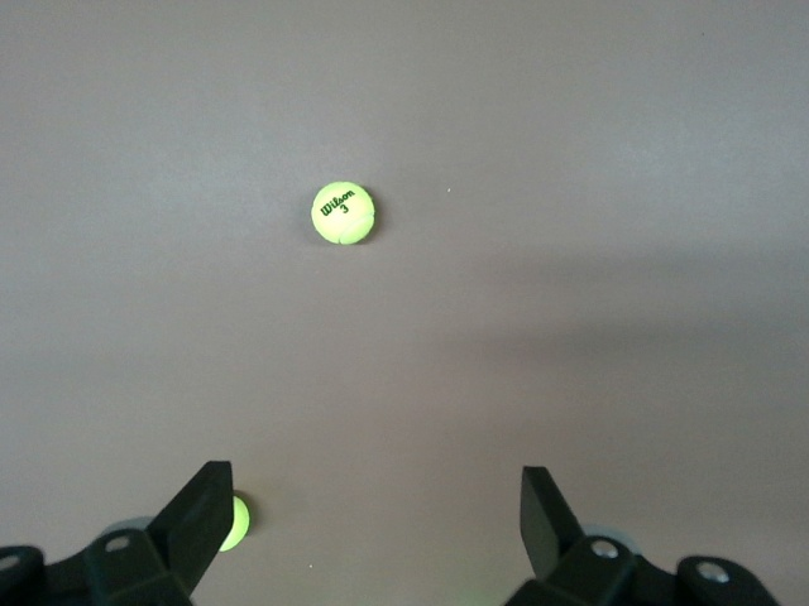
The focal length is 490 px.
> Looking at the yellow-green felt tennis ball at x=344, y=205, how wide is it? Use cm.
6.6 cm
